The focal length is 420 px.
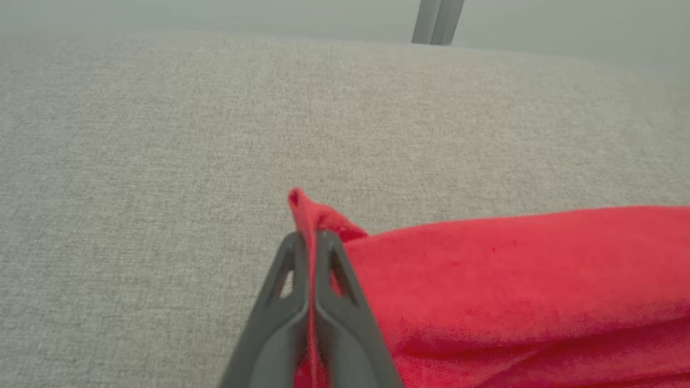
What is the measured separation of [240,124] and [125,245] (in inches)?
4.01

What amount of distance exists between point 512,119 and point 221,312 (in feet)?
0.714

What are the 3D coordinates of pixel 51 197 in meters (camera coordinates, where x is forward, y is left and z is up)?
(0.185, 0.140, -0.001)

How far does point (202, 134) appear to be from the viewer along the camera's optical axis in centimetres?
23.1

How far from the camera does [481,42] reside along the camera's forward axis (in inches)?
28.83

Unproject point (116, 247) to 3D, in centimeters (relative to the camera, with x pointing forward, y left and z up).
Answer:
(16.8, 9.8, -2.3)

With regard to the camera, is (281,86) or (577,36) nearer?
(281,86)

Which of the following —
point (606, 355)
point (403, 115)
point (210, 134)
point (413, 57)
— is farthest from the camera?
point (413, 57)

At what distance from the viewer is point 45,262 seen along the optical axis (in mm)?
159

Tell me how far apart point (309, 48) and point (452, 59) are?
0.114 m

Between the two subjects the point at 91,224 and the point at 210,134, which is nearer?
the point at 91,224

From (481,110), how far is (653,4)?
24.81 inches

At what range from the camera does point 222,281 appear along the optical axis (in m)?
0.164

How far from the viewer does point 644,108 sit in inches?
12.47

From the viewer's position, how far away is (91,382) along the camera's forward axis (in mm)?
129

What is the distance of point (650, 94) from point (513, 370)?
0.292 meters

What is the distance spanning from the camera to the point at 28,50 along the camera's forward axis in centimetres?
30.4

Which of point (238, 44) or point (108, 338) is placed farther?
point (238, 44)

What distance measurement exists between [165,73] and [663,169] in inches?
12.51

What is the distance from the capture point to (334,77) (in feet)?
0.991

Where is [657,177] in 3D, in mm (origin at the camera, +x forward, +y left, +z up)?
(248, -174, 9)

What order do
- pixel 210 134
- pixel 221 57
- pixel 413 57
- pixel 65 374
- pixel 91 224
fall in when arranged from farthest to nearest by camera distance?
pixel 413 57
pixel 221 57
pixel 210 134
pixel 91 224
pixel 65 374

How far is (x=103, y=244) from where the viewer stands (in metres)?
0.168
